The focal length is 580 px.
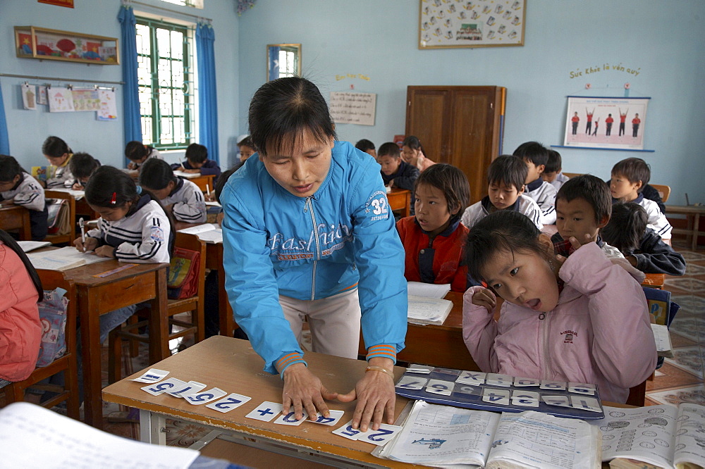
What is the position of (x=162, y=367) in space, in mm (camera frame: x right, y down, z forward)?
(-414, 290, 1260)

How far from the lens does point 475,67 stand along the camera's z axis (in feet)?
23.7

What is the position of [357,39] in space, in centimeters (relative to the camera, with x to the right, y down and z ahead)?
(7, -267, 792)

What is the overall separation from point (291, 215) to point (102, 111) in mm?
6163

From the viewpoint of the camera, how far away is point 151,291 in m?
2.43

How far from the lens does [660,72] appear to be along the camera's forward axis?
6.34 meters

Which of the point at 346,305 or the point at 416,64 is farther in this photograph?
the point at 416,64

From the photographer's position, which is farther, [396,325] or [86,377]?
[86,377]

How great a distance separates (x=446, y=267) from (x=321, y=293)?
89cm

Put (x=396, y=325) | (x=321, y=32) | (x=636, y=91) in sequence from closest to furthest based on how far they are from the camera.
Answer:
1. (x=396, y=325)
2. (x=636, y=91)
3. (x=321, y=32)

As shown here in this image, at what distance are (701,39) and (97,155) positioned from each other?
267 inches

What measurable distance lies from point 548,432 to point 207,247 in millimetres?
2316

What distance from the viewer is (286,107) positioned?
108cm

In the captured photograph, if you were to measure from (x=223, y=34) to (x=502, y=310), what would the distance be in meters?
7.84

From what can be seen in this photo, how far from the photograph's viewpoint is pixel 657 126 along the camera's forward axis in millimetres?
6410

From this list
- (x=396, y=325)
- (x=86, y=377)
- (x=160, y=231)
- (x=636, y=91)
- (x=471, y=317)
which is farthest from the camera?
(x=636, y=91)

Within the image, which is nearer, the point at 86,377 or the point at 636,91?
the point at 86,377

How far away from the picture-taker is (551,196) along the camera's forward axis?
406 cm

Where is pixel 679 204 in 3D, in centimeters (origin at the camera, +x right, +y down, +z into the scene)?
(368, -34, 651)

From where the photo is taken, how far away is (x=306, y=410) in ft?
3.44

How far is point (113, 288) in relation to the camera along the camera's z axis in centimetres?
222

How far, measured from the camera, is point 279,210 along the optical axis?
1.26 m

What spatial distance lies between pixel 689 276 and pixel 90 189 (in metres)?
4.77
